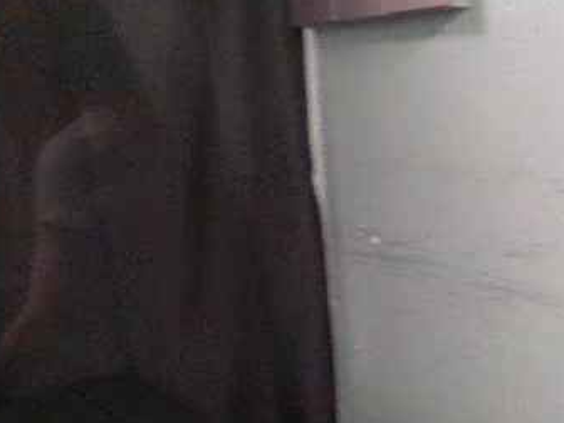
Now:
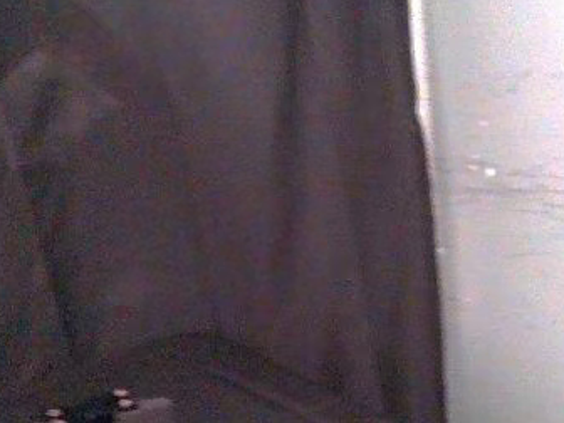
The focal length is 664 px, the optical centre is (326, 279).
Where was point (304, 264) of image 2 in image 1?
[211, 312]
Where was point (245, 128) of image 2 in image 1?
[160, 191]
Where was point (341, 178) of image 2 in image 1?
[246, 237]
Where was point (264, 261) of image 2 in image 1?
[174, 309]
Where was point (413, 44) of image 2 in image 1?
[313, 122]
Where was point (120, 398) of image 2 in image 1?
out of view
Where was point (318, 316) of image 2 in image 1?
[222, 358]
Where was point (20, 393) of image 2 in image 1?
out of view
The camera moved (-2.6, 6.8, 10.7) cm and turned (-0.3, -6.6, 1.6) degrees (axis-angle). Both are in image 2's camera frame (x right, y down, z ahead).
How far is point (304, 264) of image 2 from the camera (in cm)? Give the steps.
Match in image 1: (211, 312)
Lens distortion: small
Corrected for the turn = (211, 312) rotated by (0.3, 6.6, -1.6) degrees = (289, 310)
Parallax in y = 310 - 264 = 46 px
Pixels from centre = 310 - 279 = 31 px
Depth = (focal length * move down - pixels from centre * move ahead) / parallax = (664 * 6.8 - 31 * 10.7) / 46 = (4515.2 - 331.7) / 46 = 4183.5 / 46 = 90.9 cm
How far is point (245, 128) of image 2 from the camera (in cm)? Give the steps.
Match in image 1: (160, 191)
Lens distortion: small
Corrected for the turn = (160, 191) rotated by (0.3, 6.6, -1.6) degrees = (237, 193)
Parallax in y = 193 - 128 = 65 px
Pixels from centre = 193 - 279 = -86 px
Depth = (focal length * move down - pixels from centre * move ahead) / parallax = (664 * 6.8 - (-86) * 10.7) / 65 = (4515.2 - (-920.2)) / 65 = 5435.4 / 65 = 83.6 cm
